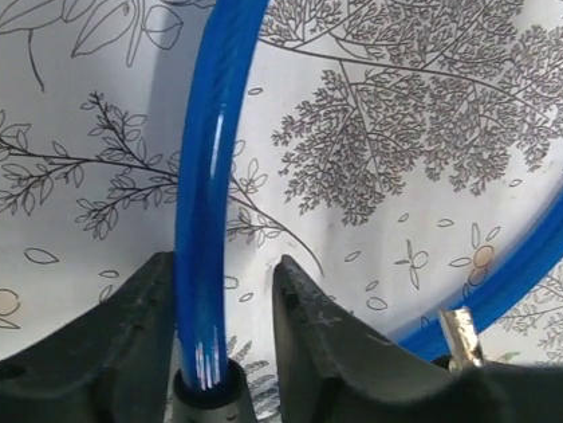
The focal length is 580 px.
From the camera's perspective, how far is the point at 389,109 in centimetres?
17.0

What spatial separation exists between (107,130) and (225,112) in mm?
28

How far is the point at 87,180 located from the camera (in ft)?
0.431

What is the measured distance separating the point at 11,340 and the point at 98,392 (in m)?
0.078

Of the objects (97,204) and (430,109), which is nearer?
(97,204)

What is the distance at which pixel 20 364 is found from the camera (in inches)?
3.00

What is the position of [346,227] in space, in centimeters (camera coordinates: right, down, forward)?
(1.9, 0.5, 17.8)

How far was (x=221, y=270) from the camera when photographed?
0.140 meters

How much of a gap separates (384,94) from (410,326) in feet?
0.286

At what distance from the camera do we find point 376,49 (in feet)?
0.526

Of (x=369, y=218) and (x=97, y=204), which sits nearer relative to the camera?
(x=97, y=204)

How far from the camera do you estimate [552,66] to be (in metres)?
0.200

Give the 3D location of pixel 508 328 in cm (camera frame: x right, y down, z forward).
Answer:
(9.1, 4.7, 24.2)

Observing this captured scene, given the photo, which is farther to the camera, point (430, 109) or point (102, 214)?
point (430, 109)

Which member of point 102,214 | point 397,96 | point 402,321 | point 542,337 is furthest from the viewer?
point 542,337

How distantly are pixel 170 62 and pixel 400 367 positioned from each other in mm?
87

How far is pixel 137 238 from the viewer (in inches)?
5.64

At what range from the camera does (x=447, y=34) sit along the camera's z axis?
0.172 meters

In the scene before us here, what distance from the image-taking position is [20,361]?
77mm

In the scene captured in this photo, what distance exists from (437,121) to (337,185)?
3.9 cm

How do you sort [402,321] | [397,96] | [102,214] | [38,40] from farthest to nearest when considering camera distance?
[402,321] > [397,96] > [102,214] > [38,40]

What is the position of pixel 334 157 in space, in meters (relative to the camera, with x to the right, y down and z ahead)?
(0.015, -0.015, 0.166)

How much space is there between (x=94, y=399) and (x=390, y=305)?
144 millimetres
